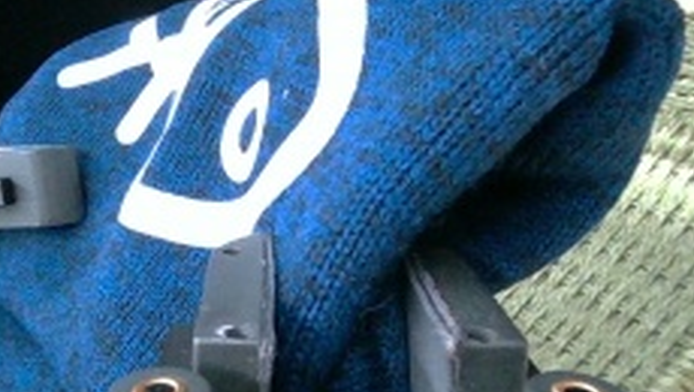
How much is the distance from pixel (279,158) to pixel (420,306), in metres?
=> 0.035 metres
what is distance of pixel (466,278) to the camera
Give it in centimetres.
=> 8.7 centimetres
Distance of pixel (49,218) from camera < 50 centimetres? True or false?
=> true
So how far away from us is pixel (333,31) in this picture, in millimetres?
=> 115 millimetres
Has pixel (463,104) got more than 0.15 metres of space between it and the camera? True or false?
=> false
